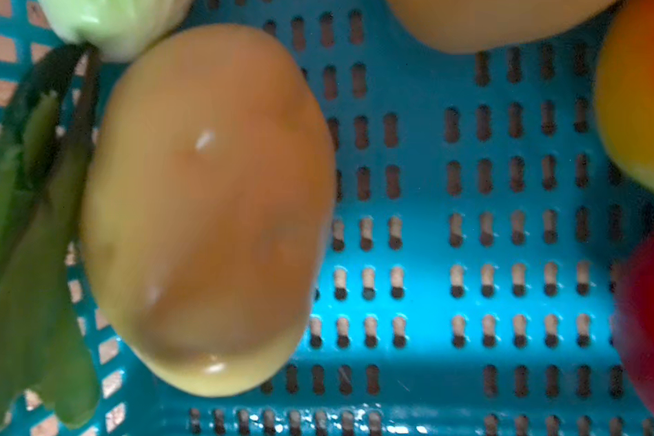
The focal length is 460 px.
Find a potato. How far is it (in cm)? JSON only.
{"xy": [209, 210], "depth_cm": 10.5}
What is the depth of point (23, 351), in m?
0.10
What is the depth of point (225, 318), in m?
0.11
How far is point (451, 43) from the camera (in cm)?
11.7
